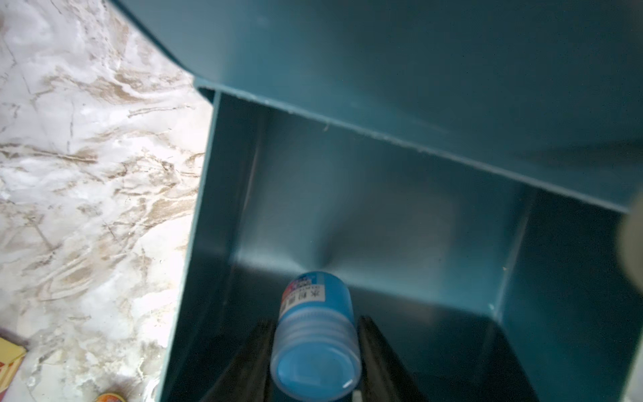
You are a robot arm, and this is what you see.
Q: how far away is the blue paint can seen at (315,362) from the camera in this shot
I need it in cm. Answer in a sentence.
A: It's 7.4 centimeters away.
